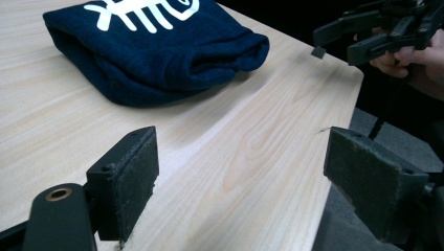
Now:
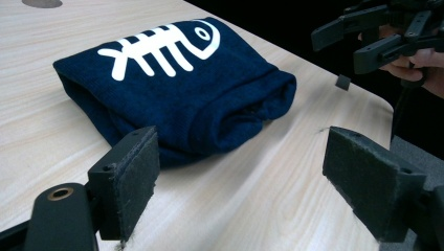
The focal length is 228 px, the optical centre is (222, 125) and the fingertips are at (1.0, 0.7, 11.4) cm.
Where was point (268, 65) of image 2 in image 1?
[243, 28]
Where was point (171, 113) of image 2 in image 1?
[150, 57]
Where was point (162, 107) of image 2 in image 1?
[143, 52]
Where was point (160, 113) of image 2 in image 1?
[141, 57]
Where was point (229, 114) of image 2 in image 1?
[203, 59]
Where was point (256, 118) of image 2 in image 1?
[229, 68]
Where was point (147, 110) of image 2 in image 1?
[129, 53]
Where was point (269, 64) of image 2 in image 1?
[244, 27]
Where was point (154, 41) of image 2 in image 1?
[136, 2]
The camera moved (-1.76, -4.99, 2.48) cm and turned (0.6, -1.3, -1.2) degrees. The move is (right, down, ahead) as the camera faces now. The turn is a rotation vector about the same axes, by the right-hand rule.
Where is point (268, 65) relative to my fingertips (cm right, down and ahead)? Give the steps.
Same point in image 1: (243, 28)
Lens distortion: small
Without the rotation = (243, 28) rotated by (-0.6, 1.3, 1.2) degrees = (250, 31)
Parallax in y = 31 - 65 = -34 px
Pixels from centre = 31 - 125 = -94 px
Depth = (focal length * move down - pixels from centre * move ahead) / parallax = (228 * (-4.99) - (-94) * 2.48) / (-34) = (-1137.72 - (-233.12)) / (-34) = -904.6 / (-34) = 26.6 cm
Right of the camera = (x - centre x) * depth / focal length = (268 - 222) * 26.6 / 228 = 5.4 cm
Down from the camera = (y - centre y) * depth / focal length = (65 - 125) * 26.6 / 228 = -7.0 cm
Offset = (right, down, depth) - fingertips = (5.4, -7.0, 26.6) - (1.0, 0.7, 11.4) = (4.4, -7.7, 15.2) cm
Is that point where the fingertips would close? no
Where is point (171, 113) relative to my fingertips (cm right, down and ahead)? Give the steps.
Same point in image 1: (150, 57)
Lens distortion: small
Without the rotation = (150, 57) rotated by (-0.6, 1.3, 1.2) degrees = (157, 59)
Parallax in y = 59 - 113 = -54 px
Pixels from centre = 59 - 125 = -66 px
Depth = (focal length * move down - pixels from centre * move ahead) / parallax = (228 * (-4.99) - (-66) * 2.48) / (-54) = (-1137.72 - (-163.68)) / (-54) = -974.04 / (-54) = 18.0 cm
Right of the camera = (x - centre x) * depth / focal length = (171 - 222) * 18.0 / 228 = -4.0 cm
Down from the camera = (y - centre y) * depth / focal length = (113 - 125) * 18.0 / 228 = -0.9 cm
Offset = (right, down, depth) - fingertips = (-4.0, -0.9, 18.0) - (1.0, 0.7, 11.4) = (-5.0, -1.6, 6.6) cm
Is that point where the fingertips would close? no
